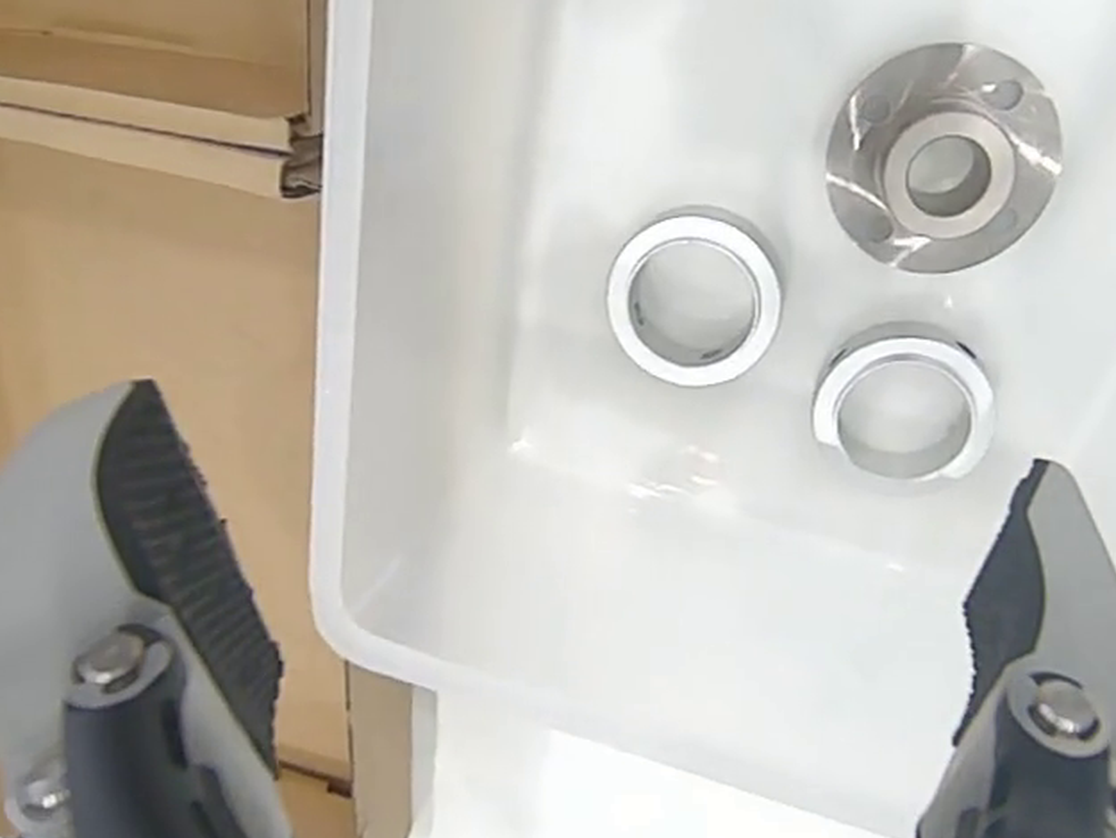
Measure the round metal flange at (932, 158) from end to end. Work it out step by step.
True size ≈ 5.5 cm
Opposite edges: (827, 158), (1061, 158)
Size in pixels = 1061 − 827 = 234 px
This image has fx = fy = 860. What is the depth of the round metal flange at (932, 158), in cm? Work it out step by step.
Distance from the camera = focal length × true size ÷ size in pixels = 860 × 5.5 ÷ 234 = 20.2 cm
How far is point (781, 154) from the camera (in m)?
0.23
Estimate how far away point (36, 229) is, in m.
0.30
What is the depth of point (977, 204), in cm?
19.8
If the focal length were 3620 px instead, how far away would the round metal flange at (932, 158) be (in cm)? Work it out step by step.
Distance from the camera = focal length × true size ÷ size in pixels = 3620 × 5.5 ÷ 234 = 85.1 cm
